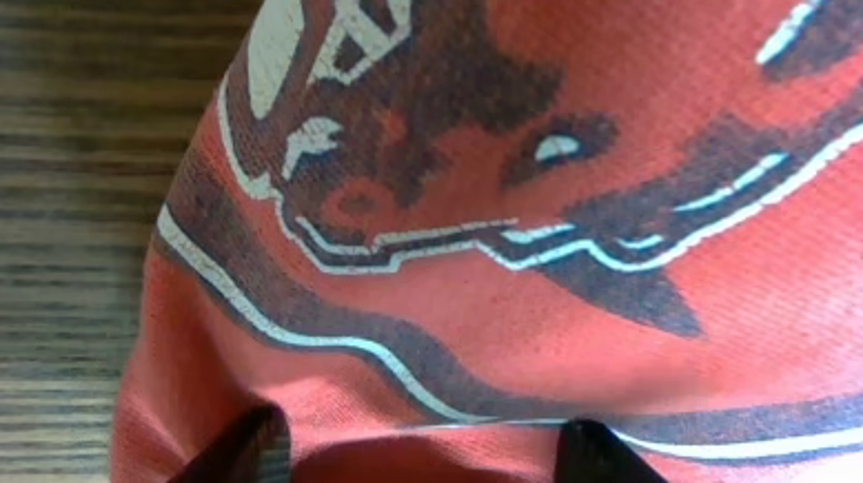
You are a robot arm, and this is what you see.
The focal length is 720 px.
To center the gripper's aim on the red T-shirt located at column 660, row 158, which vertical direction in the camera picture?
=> Up
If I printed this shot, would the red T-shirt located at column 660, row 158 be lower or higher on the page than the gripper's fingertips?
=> Higher
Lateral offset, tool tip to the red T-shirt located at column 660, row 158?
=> Right by 2.4cm
